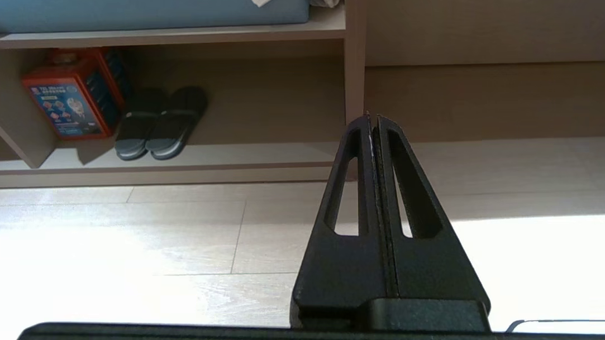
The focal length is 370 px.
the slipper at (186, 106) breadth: 0.103 metres.
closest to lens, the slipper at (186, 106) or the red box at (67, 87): The red box.
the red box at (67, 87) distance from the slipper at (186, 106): 0.274 metres.
